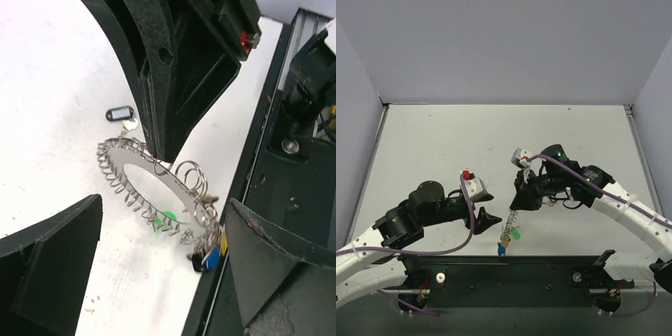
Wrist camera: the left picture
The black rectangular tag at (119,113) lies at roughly 0.47 meters from the camera.
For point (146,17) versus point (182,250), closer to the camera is point (146,17).
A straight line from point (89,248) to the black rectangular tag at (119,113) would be 0.37 meters long.
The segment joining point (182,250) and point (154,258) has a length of 0.04 meters.
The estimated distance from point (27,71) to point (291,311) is 0.57 meters.
